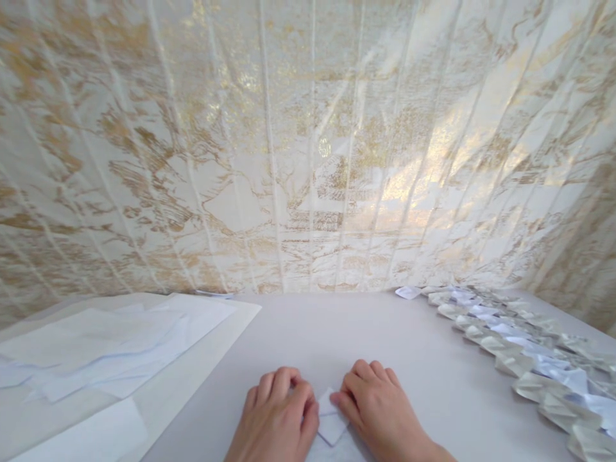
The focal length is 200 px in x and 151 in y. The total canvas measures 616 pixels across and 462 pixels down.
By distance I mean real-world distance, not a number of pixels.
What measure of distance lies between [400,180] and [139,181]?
0.446 m

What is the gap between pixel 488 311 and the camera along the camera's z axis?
0.426 m

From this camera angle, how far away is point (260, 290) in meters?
0.541

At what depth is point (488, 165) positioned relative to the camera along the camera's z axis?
349 mm

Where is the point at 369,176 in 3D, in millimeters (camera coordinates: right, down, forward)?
(114, -133, 355)

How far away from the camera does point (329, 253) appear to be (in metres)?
0.457

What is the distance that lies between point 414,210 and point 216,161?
381mm

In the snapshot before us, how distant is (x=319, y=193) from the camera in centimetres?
37.9

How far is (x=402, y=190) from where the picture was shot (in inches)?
14.46

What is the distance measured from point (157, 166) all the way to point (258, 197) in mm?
162

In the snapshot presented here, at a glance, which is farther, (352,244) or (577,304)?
(577,304)

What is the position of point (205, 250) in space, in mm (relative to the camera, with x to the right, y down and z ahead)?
(-202, 53, 461)

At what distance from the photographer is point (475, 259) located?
1.583ft

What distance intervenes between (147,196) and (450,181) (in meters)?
0.561

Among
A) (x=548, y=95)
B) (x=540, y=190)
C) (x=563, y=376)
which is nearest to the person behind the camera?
(x=563, y=376)

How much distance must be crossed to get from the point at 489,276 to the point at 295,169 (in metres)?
0.668

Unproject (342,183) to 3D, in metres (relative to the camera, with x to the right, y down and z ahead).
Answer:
(0.067, -0.116, 0.366)

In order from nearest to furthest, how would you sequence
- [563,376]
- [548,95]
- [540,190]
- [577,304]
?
[563,376], [548,95], [540,190], [577,304]

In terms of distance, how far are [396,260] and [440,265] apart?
0.476ft

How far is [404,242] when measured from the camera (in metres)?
0.442

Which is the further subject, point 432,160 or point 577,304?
point 577,304

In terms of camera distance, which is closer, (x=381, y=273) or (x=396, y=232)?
(x=396, y=232)

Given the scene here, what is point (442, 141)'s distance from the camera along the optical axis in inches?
12.39
